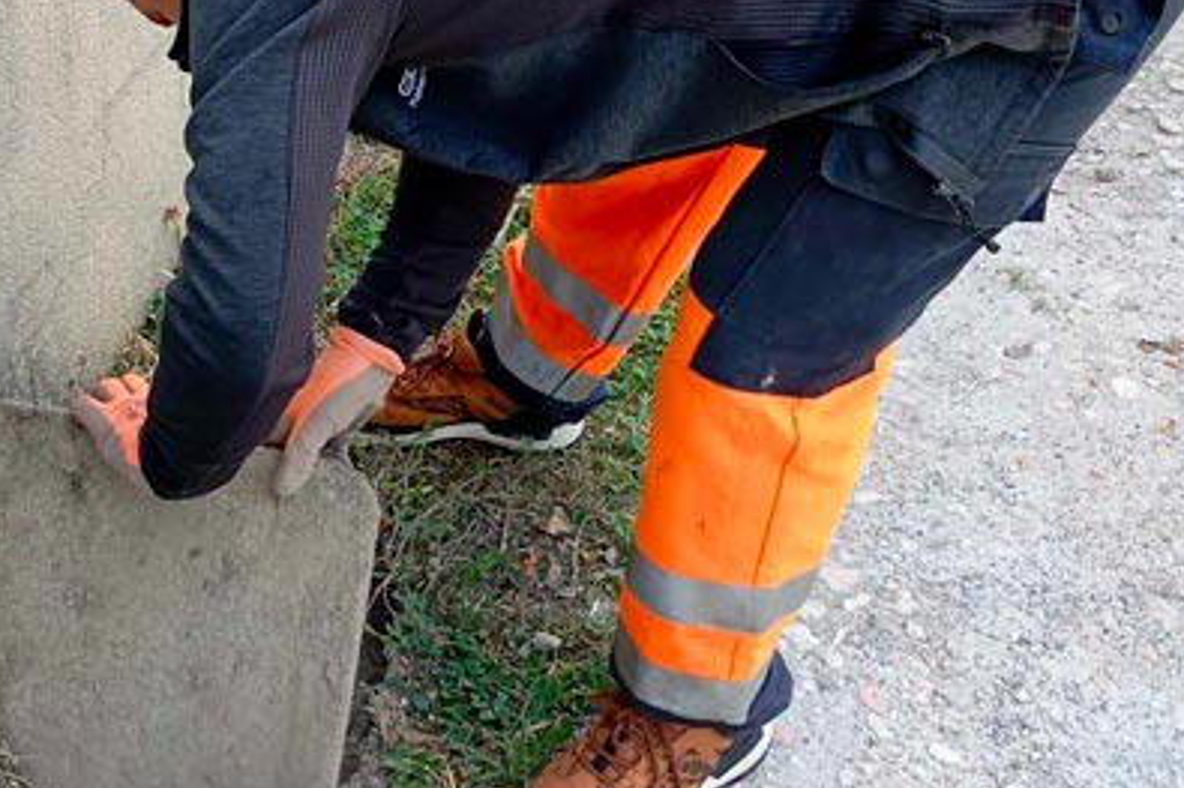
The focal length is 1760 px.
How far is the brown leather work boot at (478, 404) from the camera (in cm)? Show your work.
Opposite edges: (376, 410), (591, 410)
Actual span ≈ 33.9 cm
Span in pixels = 591 − 376 = 215 px
Depth = focal length × actual span / span in pixels = 1760 × 33.9 / 215 = 277.5 cm
